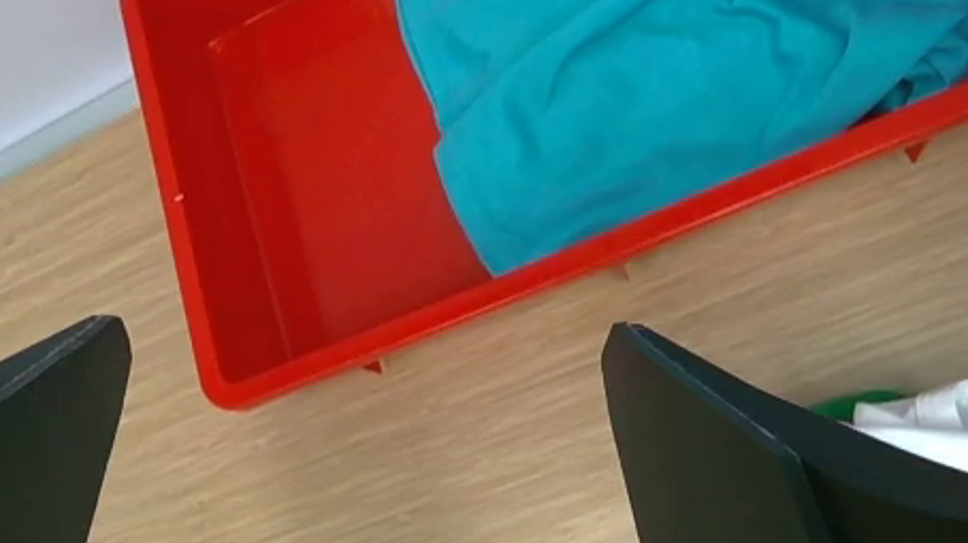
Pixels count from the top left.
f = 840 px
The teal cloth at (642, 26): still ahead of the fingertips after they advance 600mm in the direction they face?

no

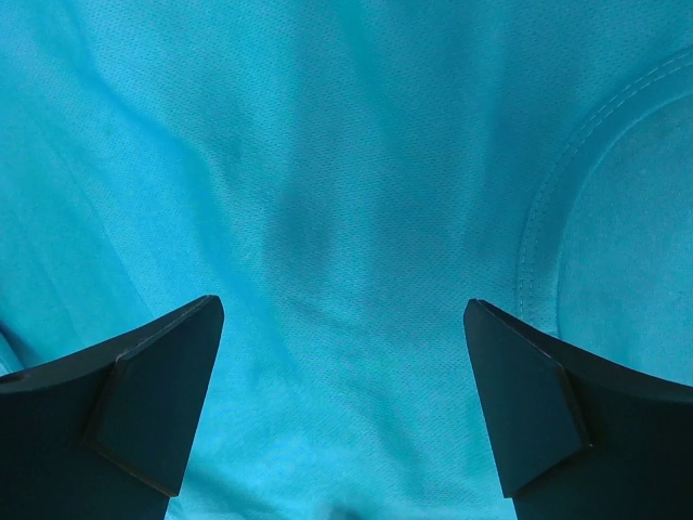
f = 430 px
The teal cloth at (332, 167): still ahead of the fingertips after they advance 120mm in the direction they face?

no

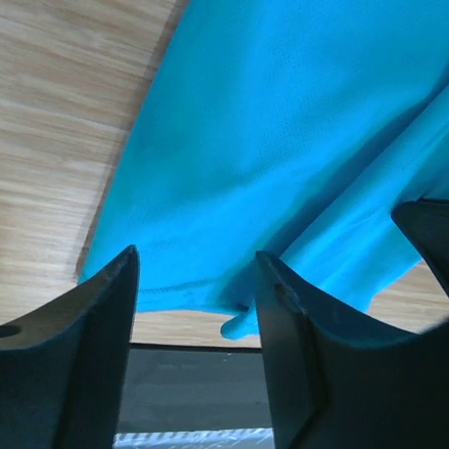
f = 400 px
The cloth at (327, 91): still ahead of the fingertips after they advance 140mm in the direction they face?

no

